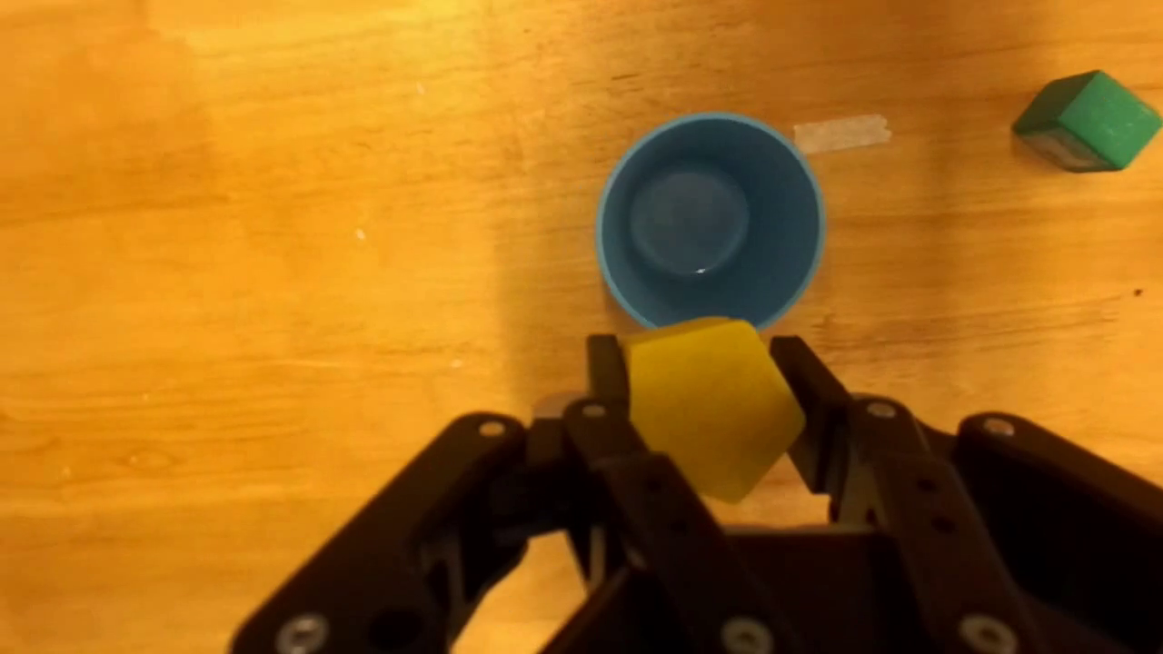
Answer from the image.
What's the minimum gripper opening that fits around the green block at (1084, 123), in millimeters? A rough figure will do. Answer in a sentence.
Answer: The estimated width of the green block at (1084, 123) is 43 mm.
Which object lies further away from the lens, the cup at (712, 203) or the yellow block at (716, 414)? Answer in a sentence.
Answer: Comparing how far the cup at (712, 203) and the yellow block at (716, 414) are from the camera, the farther is the cup.
